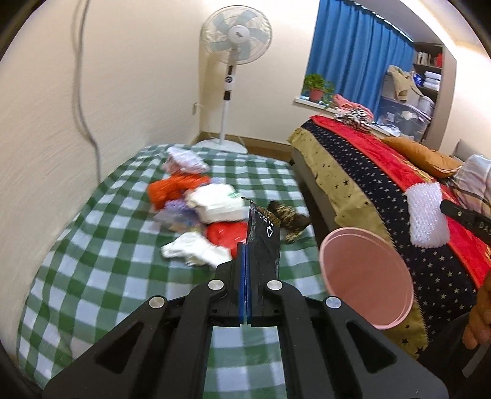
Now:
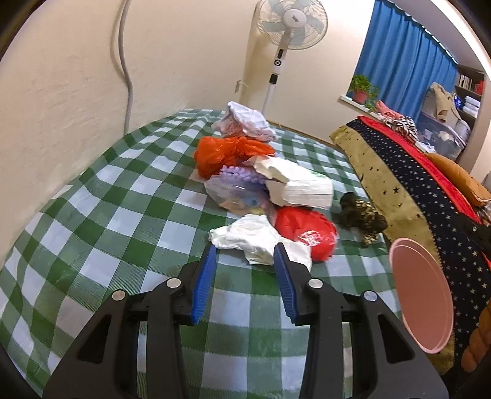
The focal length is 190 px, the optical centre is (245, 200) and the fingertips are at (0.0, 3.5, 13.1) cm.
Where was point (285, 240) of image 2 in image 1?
[211, 247]
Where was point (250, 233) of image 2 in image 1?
[188, 244]
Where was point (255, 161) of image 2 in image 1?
[187, 194]
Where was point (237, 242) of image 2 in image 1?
[178, 251]
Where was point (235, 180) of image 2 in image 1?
[175, 210]
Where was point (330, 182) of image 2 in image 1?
[241, 200]
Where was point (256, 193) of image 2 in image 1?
[190, 217]
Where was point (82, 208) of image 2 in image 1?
[81, 244]
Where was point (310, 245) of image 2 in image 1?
[230, 248]
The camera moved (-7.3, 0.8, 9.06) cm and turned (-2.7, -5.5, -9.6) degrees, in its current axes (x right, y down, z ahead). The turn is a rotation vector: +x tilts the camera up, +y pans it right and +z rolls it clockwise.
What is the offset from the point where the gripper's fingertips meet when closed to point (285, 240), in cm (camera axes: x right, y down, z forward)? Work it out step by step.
In image 1: (211, 247)
Lens distortion: small
Without the rotation = (211, 247) rotated by (2.7, 5.5, 9.6) degrees = (223, 232)
Shift in x = 223 - 285 = -62 px
Pixels from centre = 223 - 245 = -22 px
Depth = (focal length * move right - pixels from centre * move ahead) / shift = (190 * (-7.3) - (-22) * 9.06) / (-62) = (-1387 - (-199.32)) / (-62) = -1187.68 / (-62) = 19.2 cm
Right of the camera ~ 4.2 cm
Down from the camera ~ 4.2 cm
From the fingertips = (right, down, depth) - fingertips = (4.2, 4.2, 19.2) - (0.0, 3.5, 13.1) = (4.2, 0.7, 6.1) cm
Between the fingers? no
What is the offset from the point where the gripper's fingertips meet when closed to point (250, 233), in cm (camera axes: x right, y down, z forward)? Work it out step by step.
In image 1: (188, 244)
Lens distortion: too large to triangulate
Depth by eye ~ 18.1 cm
Right of the camera = (x - centre x) * depth / focal length = (250 - 245) * 18.1 / 190 = 0.5 cm
Down from the camera = (y - centre y) * depth / focal length = (233 - 200) * 18.1 / 190 = 3.1 cm
From the fingertips = (right, down, depth) - fingertips = (0.5, 3.1, 18.1) - (0.0, 3.5, 13.1) = (0.5, -0.4, 5.0) cm
Between the fingers? no
